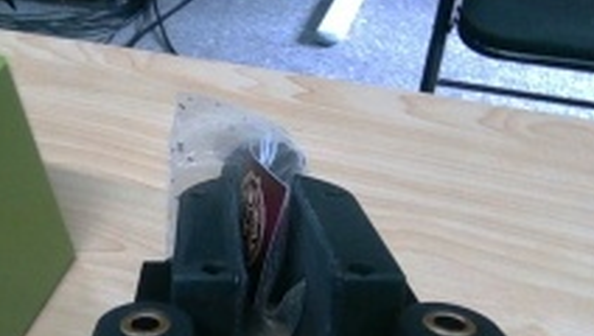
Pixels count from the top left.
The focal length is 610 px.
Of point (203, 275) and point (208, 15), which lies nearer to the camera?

point (203, 275)

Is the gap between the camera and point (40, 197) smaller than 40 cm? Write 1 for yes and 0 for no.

1

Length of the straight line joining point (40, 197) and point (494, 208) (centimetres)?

24.5

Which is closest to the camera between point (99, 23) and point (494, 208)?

point (494, 208)

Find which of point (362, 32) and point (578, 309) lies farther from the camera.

point (362, 32)

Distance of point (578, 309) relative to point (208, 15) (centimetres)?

154.3

